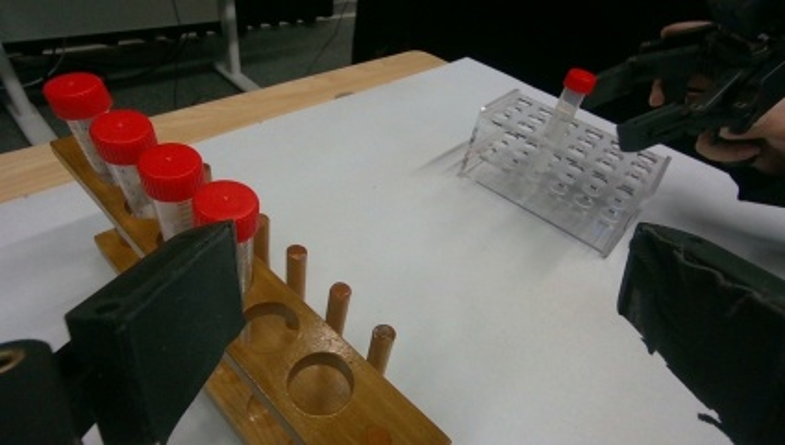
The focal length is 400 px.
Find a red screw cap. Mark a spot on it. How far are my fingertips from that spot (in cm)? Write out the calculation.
Where the fingertips would meet: pixel (426, 249), depth ≈ 11.4 cm
Red screw cap: pixel (171, 165), depth ≈ 13.8 cm
Ahead = object depth - fingertip depth = 13.8 - 11.4 = 2.4 cm
Right of the fingertips ≈ -8.6 cm
Down from the fingertips ≈ -2.7 cm
Straight-line distance = sqrt(ahead^2 + right^2 + down^2) = sqrt(2.4^2 + (-8.6)^2 + (-2.7)^2) = 9.3 cm
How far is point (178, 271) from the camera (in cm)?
6.7
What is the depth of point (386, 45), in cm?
154.2
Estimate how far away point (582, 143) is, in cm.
35.5
